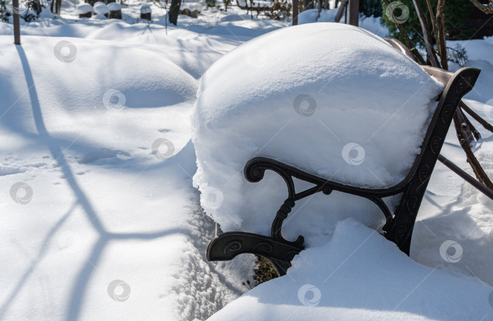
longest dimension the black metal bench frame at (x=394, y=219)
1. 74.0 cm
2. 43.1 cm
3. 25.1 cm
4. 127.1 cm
1

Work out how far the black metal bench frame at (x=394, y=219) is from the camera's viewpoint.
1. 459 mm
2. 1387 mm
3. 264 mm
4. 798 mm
2

